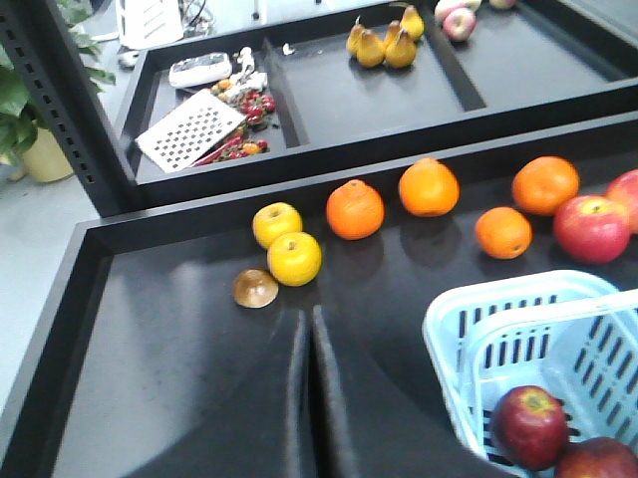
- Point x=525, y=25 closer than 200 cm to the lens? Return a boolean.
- True
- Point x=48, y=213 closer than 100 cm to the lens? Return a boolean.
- False
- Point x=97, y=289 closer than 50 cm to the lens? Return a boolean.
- False
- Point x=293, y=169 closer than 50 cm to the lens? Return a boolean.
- False
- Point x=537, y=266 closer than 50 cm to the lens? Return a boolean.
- False
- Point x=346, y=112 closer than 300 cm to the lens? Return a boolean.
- True
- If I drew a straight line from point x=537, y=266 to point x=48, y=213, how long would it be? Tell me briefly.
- Taking depth into account, point x=537, y=266 and point x=48, y=213 are 204.2 cm apart.
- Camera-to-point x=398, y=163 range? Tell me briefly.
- The camera is separated from point x=398, y=163 by 84.2 cm.
